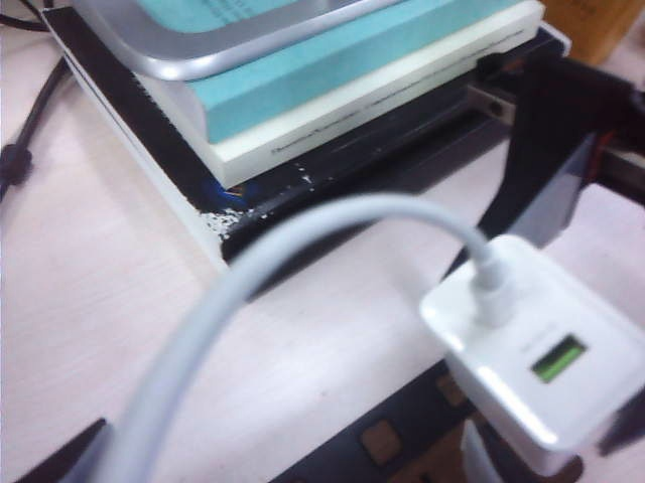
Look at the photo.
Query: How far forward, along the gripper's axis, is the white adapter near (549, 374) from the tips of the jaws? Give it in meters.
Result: approx. 0.006 meters
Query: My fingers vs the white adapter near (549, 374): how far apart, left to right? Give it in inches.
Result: right 2.1 inches
